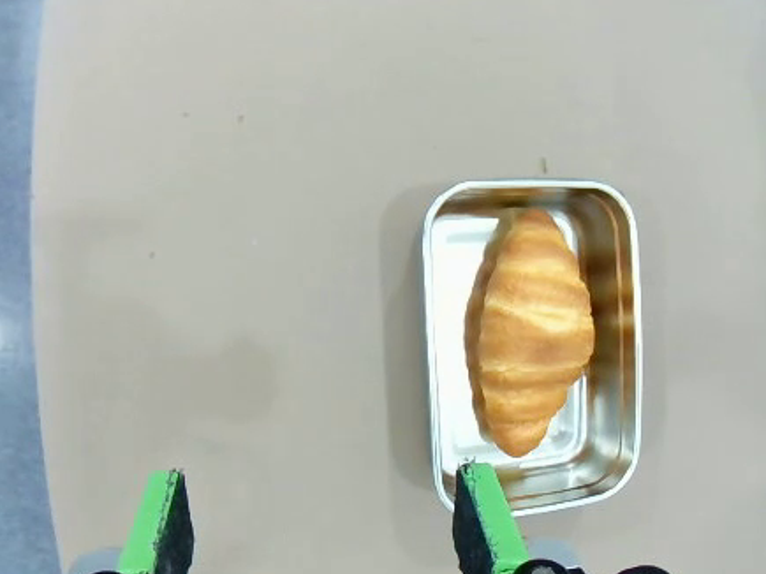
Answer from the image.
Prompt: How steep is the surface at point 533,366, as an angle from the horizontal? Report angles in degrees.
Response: 22

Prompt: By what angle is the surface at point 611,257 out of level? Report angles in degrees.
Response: 60

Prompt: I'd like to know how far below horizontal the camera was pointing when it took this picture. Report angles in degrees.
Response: 80

